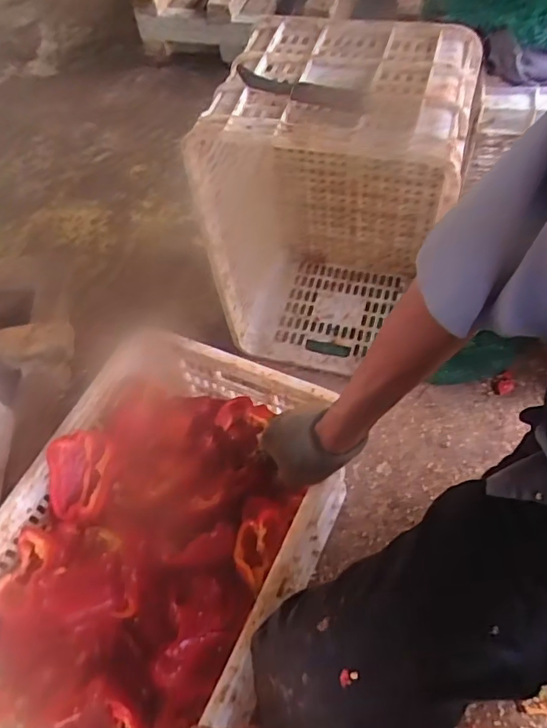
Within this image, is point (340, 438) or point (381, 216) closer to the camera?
point (340, 438)

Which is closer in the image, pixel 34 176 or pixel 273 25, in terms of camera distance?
pixel 273 25

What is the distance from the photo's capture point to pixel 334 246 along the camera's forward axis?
1.211 metres

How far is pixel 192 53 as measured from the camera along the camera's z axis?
1.552 metres

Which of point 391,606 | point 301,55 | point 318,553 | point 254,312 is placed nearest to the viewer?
point 391,606

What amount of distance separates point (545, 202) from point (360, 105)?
1.379 feet

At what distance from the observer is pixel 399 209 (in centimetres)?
109.5

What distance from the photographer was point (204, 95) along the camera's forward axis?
1.584 metres

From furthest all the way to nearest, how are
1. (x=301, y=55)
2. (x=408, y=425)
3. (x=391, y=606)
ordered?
(x=408, y=425), (x=301, y=55), (x=391, y=606)

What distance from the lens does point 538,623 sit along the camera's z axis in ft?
1.482

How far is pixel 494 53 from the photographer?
1060mm

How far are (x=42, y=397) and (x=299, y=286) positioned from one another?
1.893 feet

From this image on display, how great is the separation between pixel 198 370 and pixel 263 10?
1.419 meters

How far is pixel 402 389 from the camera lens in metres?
0.606

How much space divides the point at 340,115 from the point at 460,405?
597 millimetres

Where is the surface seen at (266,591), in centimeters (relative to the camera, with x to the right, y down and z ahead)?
(-0.7, 25.0, 61.8)

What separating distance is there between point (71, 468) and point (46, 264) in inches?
25.11

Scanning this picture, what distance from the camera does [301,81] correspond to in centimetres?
74.9

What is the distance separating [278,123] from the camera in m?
0.699

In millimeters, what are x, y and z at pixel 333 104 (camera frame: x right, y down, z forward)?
(75, -321, 694)

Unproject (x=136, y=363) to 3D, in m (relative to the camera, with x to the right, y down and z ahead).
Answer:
(-0.207, -0.001, 0.849)

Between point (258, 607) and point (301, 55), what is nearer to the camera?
point (258, 607)

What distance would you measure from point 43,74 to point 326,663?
1.906 m
